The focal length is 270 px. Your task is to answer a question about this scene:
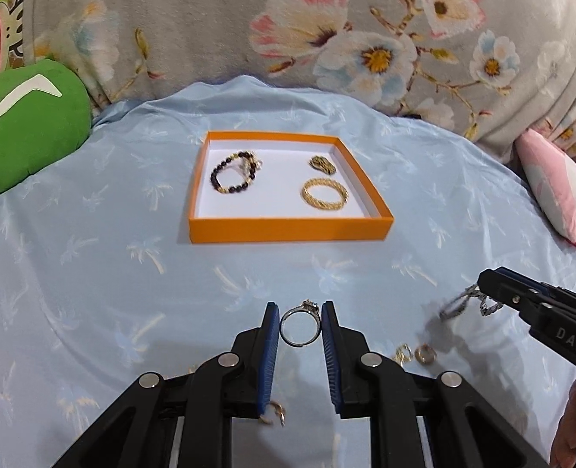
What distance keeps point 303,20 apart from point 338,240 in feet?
1.38

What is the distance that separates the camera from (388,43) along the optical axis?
40.7 cm

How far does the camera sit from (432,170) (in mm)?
426

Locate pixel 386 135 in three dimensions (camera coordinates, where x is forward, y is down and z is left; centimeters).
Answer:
(45.0, -18.6, -18.2)

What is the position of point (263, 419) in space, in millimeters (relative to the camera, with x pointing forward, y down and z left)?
(139, 118, 17)

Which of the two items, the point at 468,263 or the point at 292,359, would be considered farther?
the point at 468,263

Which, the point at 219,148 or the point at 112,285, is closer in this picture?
the point at 112,285

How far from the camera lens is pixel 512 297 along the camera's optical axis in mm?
126

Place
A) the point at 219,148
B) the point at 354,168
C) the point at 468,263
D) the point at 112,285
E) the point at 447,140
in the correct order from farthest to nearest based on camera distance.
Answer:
the point at 447,140, the point at 219,148, the point at 354,168, the point at 468,263, the point at 112,285

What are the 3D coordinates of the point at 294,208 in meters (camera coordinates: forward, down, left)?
(0.308, -0.030, -0.007)

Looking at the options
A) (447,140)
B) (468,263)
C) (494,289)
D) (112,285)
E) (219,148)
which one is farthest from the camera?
(447,140)

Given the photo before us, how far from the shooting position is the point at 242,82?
1.444ft

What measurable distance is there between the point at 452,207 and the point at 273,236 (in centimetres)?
29.6

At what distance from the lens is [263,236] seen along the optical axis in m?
0.25

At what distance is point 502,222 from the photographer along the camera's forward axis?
37.3 centimetres

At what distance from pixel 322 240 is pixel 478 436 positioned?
0.773ft

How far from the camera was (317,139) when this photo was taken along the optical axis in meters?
0.41

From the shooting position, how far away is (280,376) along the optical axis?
16.4 cm

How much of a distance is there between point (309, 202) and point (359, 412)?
27.1 centimetres

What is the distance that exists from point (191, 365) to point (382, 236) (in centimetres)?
22.8

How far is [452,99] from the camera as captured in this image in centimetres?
50.4

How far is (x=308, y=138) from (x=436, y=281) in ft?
0.93

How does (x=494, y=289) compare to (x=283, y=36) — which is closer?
(x=494, y=289)
